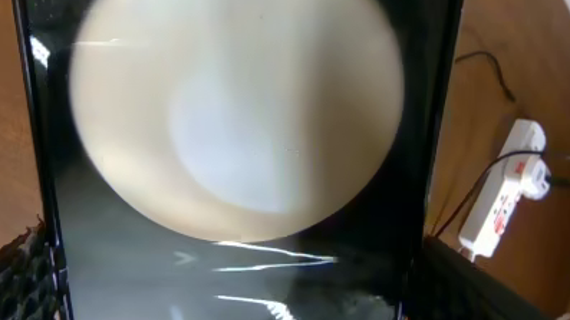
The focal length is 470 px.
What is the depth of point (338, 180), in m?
0.093
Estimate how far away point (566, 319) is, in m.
0.850
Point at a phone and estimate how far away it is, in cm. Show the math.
Pixel: (236, 223)
Edge pixels: (27, 93), (444, 93)
Size in pixels = 444 - 27 = 417 px
Real size ≈ 7.9 cm
Distance = focal length × real size / size in pixels = 470 × 7.9 / 417 = 8.9 cm
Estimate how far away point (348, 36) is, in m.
0.085
